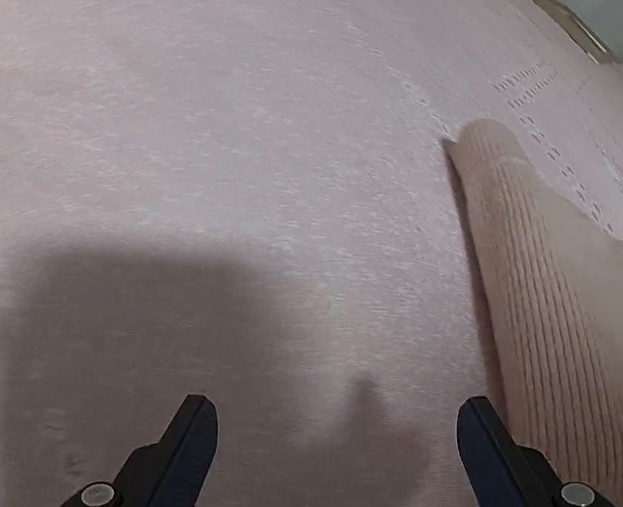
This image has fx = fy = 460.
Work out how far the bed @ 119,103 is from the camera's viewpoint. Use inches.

8.0

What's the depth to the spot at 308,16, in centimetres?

35.6

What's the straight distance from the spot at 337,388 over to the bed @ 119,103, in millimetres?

165

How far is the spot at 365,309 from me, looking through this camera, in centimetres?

20.1

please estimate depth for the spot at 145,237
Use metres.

0.171

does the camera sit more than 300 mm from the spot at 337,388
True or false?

False

